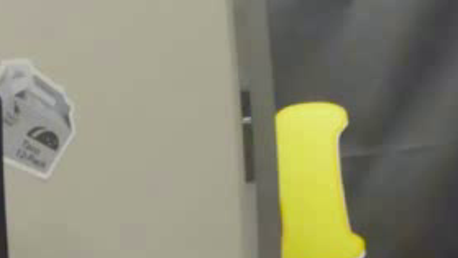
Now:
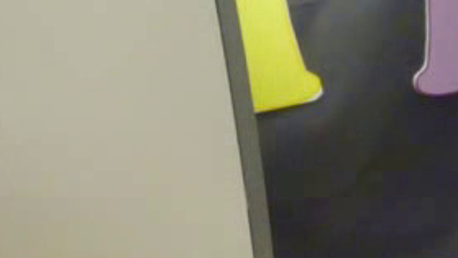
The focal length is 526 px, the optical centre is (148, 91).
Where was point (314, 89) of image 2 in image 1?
[356, 252]
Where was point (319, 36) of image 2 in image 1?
[370, 194]
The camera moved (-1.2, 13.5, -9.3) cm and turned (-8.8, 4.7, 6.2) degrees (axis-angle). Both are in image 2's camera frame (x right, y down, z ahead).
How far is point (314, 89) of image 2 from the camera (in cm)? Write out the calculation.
Same point in image 1: (356, 252)
Lens distortion: too large to triangulate
Depth by eye ≈ 89.9 cm
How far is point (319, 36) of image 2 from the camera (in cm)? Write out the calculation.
Same point in image 1: (370, 194)
Lens distortion: too large to triangulate
Depth by eye ≈ 89.2 cm
